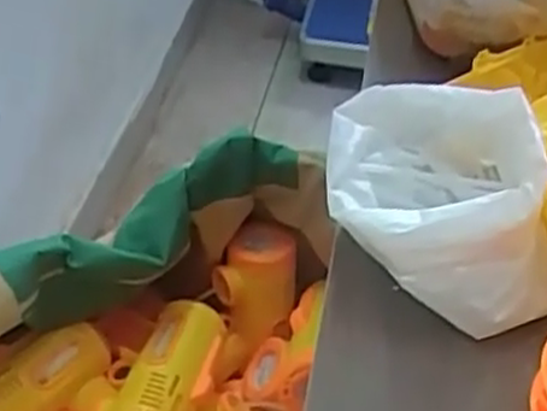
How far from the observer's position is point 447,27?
577 millimetres

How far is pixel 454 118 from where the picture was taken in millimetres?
474

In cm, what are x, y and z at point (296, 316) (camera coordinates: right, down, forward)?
(1.8, 8.6, 68.2)

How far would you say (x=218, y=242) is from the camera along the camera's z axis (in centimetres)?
72.5

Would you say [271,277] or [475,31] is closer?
[475,31]

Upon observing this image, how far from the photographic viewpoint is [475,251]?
39.7 cm

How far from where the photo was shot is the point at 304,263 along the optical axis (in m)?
0.741

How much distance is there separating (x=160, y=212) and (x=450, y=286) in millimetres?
306

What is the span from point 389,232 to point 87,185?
105.0cm

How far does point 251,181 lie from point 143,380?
0.169 metres

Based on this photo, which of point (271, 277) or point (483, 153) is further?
point (271, 277)

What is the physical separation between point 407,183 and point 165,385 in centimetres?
27.9

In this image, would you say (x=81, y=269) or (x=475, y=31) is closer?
(x=475, y=31)

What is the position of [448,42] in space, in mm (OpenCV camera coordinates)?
(119, -110, 596)

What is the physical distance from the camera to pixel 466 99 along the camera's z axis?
464 millimetres

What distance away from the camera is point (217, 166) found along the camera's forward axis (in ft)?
2.174

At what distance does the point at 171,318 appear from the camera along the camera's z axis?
68.1 cm

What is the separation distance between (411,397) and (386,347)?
0.097 feet

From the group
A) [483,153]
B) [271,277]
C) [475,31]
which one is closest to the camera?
[483,153]

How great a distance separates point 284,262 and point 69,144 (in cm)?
68.1

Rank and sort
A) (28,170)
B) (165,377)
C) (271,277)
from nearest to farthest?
(165,377), (271,277), (28,170)

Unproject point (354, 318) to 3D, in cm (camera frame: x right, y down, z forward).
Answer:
(3.9, 5.4, 41.8)

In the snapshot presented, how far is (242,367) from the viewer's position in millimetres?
754
